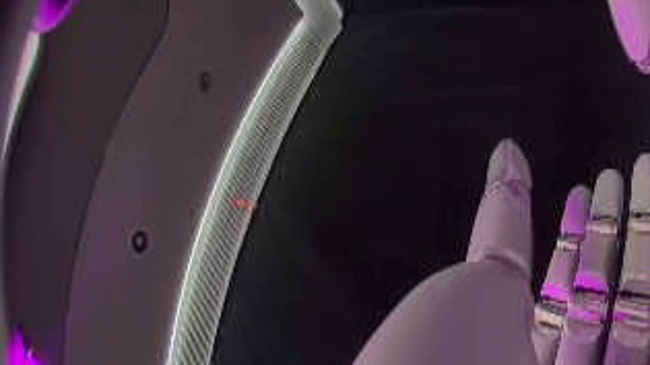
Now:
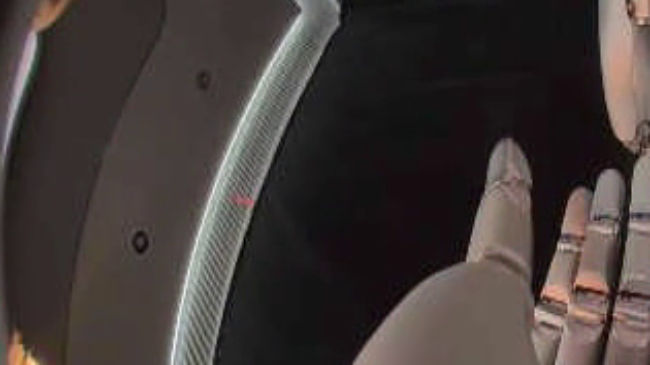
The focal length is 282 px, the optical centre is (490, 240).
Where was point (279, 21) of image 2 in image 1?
[281, 24]
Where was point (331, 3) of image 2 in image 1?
[333, 7]
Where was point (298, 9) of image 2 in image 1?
[300, 13]
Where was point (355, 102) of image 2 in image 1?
[356, 108]
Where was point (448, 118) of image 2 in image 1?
[447, 128]
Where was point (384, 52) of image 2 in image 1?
[385, 59]
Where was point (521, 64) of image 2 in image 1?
[519, 77]
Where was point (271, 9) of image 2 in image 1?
[273, 12]
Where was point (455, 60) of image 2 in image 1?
[454, 70]
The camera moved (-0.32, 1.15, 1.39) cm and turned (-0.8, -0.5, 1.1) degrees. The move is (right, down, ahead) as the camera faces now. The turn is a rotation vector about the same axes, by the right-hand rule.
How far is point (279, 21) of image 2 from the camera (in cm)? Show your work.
Same point in image 1: (281, 24)
Lens distortion: too large to triangulate
Depth ≈ 108.0 cm
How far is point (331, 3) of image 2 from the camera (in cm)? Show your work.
Same point in image 1: (333, 7)
Lens distortion: too large to triangulate
Depth ≈ 127.3 cm
